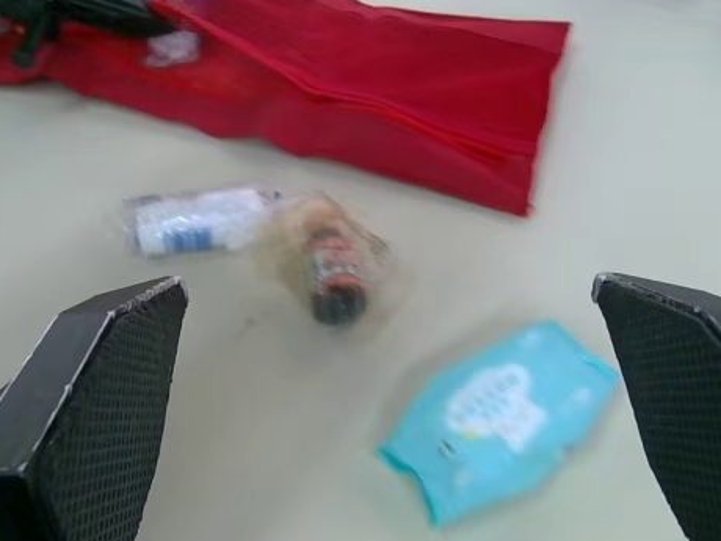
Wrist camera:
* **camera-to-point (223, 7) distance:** 440 mm.
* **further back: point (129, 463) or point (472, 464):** Point (472, 464).
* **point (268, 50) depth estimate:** 419 mm.
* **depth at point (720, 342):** 74 mm.
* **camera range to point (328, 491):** 242 mm.
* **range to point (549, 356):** 260 mm.
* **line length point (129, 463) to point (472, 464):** 182 mm.
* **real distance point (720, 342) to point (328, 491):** 194 mm.
